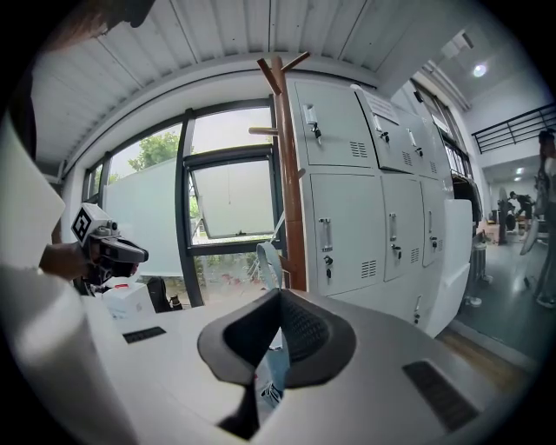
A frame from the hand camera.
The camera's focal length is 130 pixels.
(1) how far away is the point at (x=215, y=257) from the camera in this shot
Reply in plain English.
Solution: 1.23 m, roughly.
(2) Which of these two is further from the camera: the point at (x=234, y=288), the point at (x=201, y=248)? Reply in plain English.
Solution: The point at (x=234, y=288) is deeper.
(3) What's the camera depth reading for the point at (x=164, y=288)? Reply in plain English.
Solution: Approximately 1.06 m.
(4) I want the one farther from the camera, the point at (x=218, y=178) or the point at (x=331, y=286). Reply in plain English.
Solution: The point at (x=218, y=178), I'd say.
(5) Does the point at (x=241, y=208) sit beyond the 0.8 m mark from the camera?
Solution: Yes.
